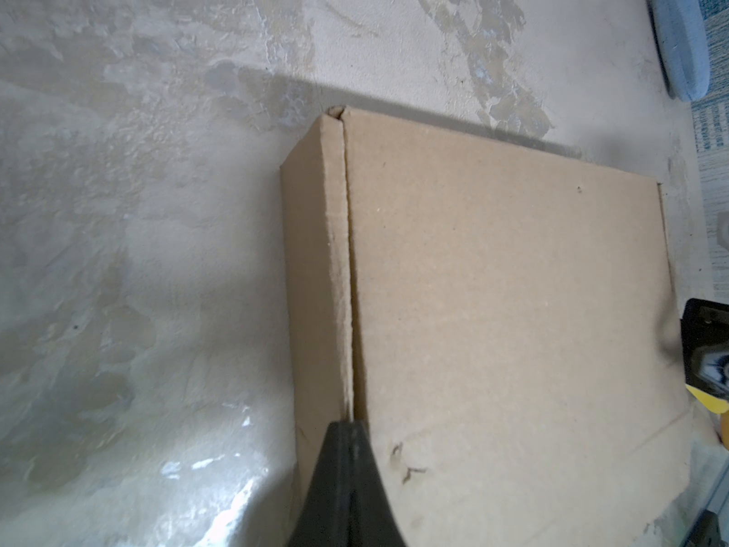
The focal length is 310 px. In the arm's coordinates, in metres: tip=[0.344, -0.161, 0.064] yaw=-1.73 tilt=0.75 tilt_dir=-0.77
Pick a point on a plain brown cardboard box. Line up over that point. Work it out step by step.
Plain brown cardboard box: pixel (485, 320)
Going straight down, the gripper lands at: (298, 405)
Error right in the picture ≈ 0.067 m
Error up in the picture ≈ 0.033 m
Picture right, in the arm's axes = (cos(yaw), sin(yaw)) = (cos(-1.73), sin(-1.73)) = (-0.159, -0.987)
Picture up, in the arm's axes = (-sin(yaw), cos(yaw)) = (0.987, -0.159)
Move = error right × picture right + error up × picture up = 0.067 × (-0.159, -0.987) + 0.033 × (0.987, -0.159) = (0.022, -0.071) m
Goal = tip + move = (0.344, -0.161) + (0.022, -0.071) = (0.366, -0.232) m
Length of the move = √(0.022² + (-0.071)²) = 0.074 m
Lined up before the move (within 0.02 m)? 0.074 ≥ 0.02, so no
